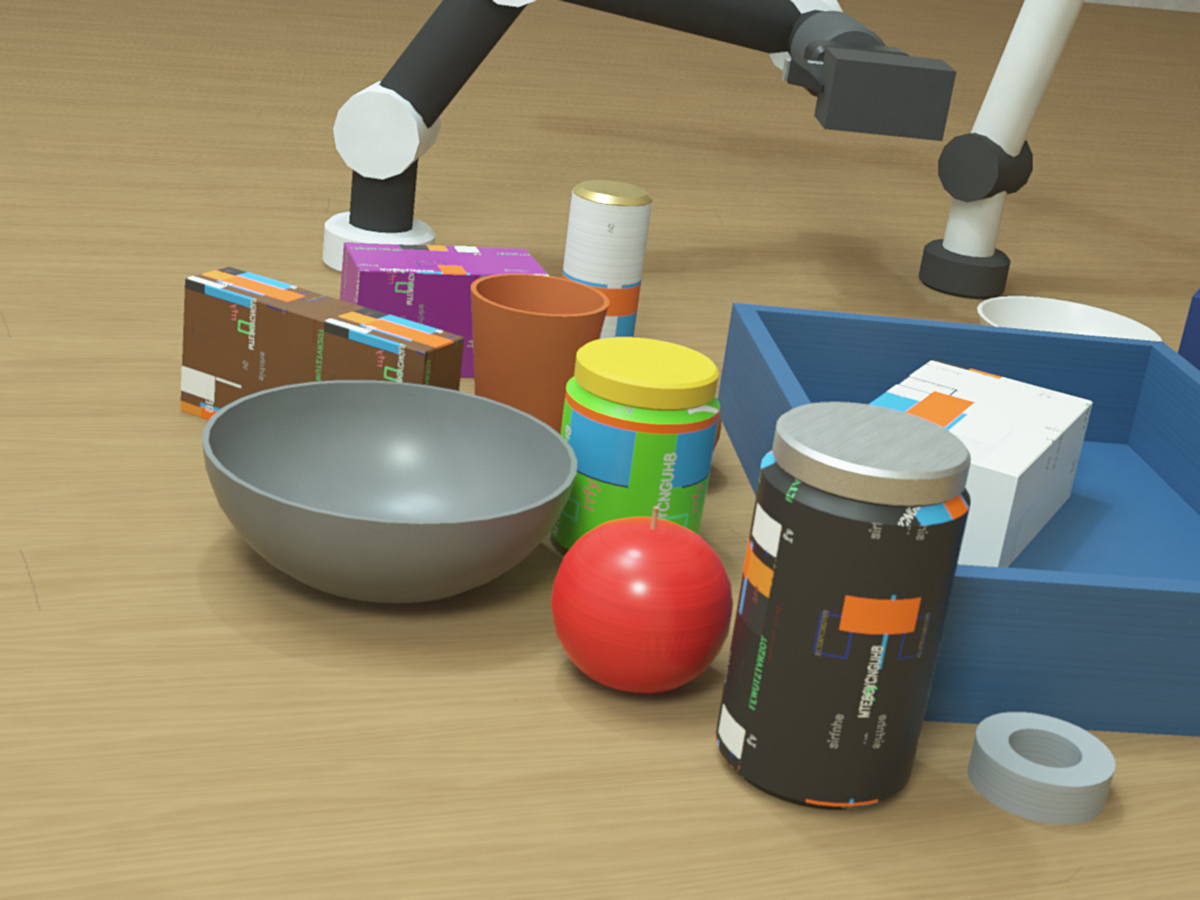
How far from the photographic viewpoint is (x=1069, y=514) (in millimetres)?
1057

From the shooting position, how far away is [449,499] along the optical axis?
93.0 centimetres

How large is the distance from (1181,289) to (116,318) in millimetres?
993

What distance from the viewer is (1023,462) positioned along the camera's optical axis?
3.095ft

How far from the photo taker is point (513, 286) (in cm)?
106.2

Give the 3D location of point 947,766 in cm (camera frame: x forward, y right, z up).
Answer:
(76.6, 15.4, -14.0)

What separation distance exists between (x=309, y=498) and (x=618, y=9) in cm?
57.7

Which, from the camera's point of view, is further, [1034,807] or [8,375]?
[8,375]

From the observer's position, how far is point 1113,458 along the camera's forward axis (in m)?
1.162

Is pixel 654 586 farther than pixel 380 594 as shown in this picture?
No

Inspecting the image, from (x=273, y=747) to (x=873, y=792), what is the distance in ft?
0.816

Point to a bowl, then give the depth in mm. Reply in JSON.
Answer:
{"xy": [388, 477], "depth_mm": 936}

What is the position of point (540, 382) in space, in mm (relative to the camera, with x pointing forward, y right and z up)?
(1012, -35, 40)

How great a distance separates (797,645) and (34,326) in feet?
2.183

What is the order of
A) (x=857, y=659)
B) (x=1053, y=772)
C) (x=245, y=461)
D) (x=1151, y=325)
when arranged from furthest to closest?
(x=1151, y=325)
(x=245, y=461)
(x=1053, y=772)
(x=857, y=659)

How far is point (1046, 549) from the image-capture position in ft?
3.285

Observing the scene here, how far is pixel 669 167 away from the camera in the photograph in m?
1.864

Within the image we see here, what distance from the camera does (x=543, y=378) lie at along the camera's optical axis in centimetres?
101.1
